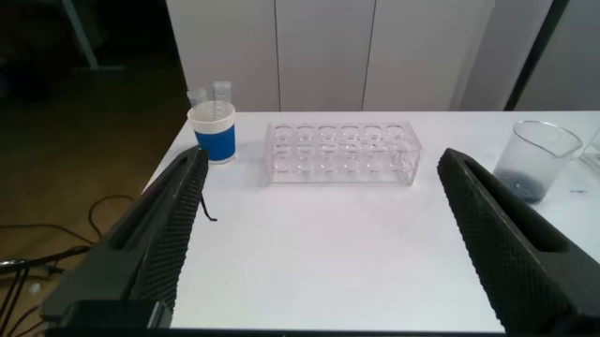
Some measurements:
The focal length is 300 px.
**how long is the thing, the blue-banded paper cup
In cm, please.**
10.6

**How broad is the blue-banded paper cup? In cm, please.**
6.4

